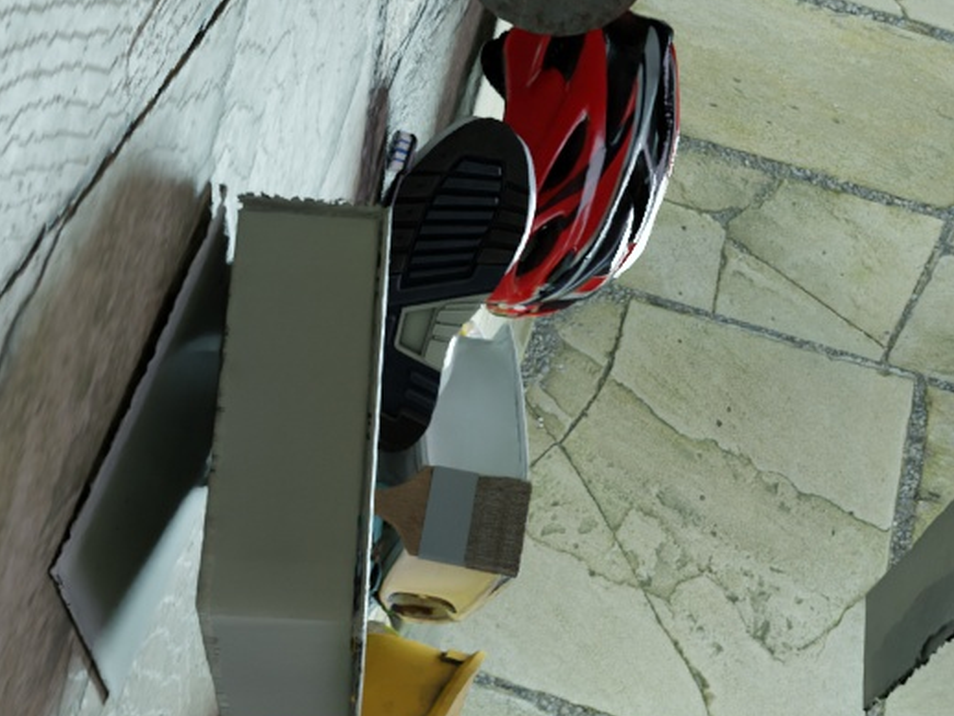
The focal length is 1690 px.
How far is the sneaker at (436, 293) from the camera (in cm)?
108.3
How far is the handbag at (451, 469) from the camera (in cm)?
122.2
